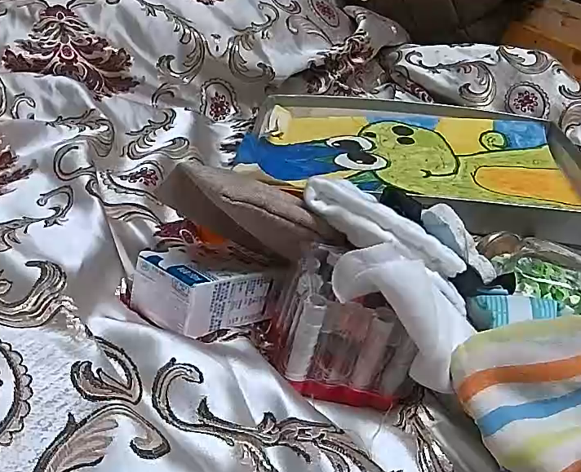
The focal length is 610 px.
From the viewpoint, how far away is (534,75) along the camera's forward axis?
82.3 cm

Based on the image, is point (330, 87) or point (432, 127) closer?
point (432, 127)

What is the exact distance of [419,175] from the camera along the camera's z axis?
64.3cm

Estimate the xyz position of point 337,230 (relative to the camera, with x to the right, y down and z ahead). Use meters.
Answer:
(0.029, -0.004, 0.383)

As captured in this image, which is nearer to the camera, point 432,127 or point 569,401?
point 569,401

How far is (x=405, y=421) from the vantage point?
0.333 meters

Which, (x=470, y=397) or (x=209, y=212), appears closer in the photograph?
(x=470, y=397)

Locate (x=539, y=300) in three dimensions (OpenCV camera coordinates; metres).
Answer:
(0.161, 0.035, 0.372)

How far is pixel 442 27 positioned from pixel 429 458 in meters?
0.881

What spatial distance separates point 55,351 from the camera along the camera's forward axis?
0.969ft

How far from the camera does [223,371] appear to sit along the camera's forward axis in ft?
0.986

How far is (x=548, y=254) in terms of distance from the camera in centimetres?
43.3

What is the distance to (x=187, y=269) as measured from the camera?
1.200ft

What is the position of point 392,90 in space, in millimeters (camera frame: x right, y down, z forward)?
(153, -224, 897)

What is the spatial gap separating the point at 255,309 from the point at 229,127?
1.186 feet

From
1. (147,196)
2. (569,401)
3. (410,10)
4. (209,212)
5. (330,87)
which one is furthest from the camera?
(410,10)

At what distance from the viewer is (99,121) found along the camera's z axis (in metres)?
0.602

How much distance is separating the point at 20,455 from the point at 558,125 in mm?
774

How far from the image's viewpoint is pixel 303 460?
0.857 feet

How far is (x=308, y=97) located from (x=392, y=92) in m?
0.201

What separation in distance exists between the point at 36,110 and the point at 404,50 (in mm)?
608

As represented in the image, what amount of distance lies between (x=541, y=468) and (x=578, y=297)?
0.153 m

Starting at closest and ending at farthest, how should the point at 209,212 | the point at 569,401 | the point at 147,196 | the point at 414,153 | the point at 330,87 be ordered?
the point at 569,401
the point at 209,212
the point at 147,196
the point at 414,153
the point at 330,87
